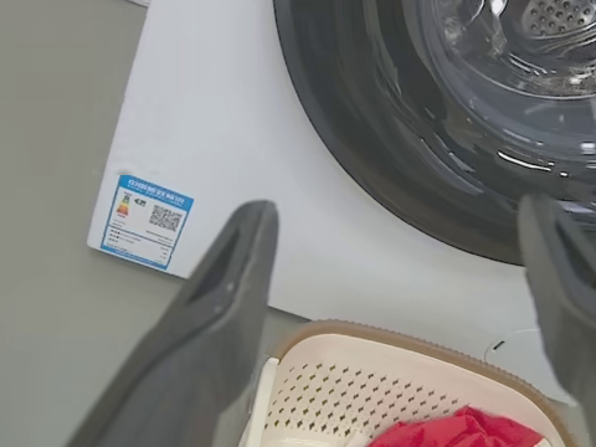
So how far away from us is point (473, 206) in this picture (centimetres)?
50.8cm

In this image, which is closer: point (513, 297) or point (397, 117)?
point (397, 117)

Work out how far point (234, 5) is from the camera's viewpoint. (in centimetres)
44.3cm

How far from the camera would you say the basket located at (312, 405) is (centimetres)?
60.0cm

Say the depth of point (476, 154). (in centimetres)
48.5cm

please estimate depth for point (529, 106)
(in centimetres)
47.7cm

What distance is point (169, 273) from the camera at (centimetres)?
66.9cm

